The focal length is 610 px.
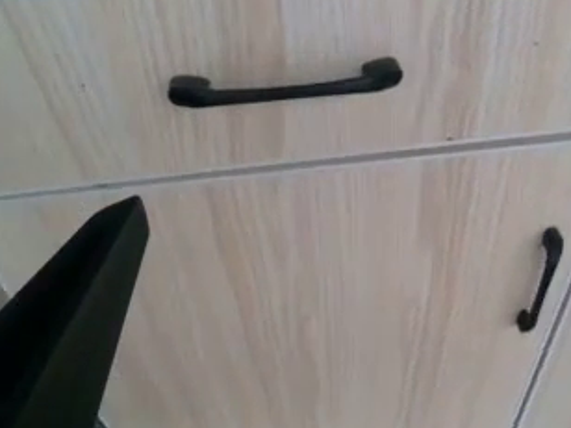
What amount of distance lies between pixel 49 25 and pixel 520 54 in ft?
0.915

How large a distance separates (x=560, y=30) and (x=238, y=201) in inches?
9.66

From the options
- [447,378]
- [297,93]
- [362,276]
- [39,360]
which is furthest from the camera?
[447,378]

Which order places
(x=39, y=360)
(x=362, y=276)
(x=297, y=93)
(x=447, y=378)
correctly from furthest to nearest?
1. (x=447, y=378)
2. (x=362, y=276)
3. (x=297, y=93)
4. (x=39, y=360)

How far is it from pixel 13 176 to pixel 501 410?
23.68 inches

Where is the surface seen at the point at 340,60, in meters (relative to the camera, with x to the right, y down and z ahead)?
(0.035, -0.094, 0.374)

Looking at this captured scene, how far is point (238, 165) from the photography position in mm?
435

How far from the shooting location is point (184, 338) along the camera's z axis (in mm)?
547

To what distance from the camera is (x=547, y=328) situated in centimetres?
59.8

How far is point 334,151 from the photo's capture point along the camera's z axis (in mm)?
432

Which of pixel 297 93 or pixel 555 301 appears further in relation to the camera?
pixel 555 301

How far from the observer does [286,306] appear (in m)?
0.535

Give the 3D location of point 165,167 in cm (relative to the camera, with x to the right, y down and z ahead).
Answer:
(-8.1, -3.2, 43.3)

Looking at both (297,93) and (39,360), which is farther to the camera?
(297,93)

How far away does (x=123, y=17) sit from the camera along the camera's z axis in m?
0.346

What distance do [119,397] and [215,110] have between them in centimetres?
34.1

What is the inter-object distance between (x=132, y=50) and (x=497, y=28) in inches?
8.54

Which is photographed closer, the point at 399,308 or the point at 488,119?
the point at 488,119

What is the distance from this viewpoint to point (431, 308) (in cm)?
56.2

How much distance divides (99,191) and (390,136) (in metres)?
0.208

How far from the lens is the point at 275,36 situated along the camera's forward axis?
35.9cm

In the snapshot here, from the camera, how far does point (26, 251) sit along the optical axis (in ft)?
1.567

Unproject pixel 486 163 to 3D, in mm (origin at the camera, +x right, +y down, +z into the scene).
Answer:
(153, -38, 451)
